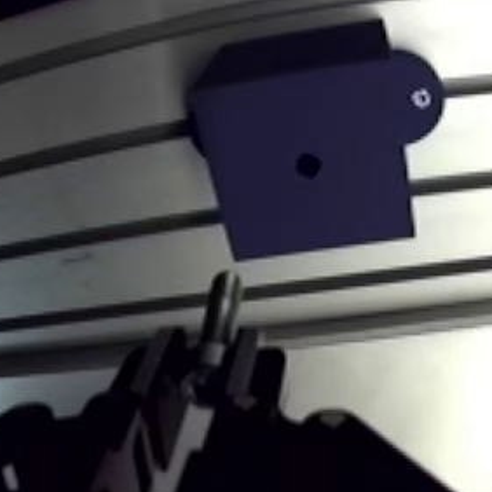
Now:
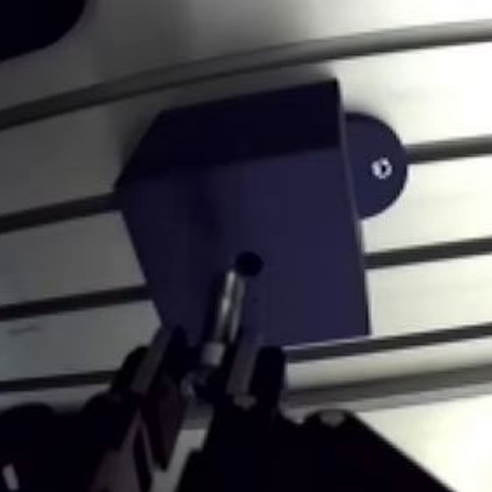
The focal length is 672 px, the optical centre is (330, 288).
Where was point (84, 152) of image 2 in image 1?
[148, 83]
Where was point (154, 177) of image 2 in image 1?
[226, 83]
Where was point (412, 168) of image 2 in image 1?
[449, 101]
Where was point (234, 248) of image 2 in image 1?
[296, 155]
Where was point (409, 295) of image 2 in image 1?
[443, 223]
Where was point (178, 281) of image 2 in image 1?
[242, 181]
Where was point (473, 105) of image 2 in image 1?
out of view
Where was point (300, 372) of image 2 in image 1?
[341, 300]
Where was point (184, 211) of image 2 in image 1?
[251, 115]
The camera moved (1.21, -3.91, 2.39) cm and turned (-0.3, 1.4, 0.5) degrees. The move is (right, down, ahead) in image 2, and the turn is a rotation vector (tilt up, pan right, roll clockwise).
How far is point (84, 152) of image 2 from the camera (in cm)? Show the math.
In image 1: (148, 83)
Lens distortion: too large to triangulate
Estimated depth ≈ 27.4 cm
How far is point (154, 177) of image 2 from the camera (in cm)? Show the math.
In image 1: (226, 83)
Lens distortion: too large to triangulate
Estimated depth ≈ 20.6 cm
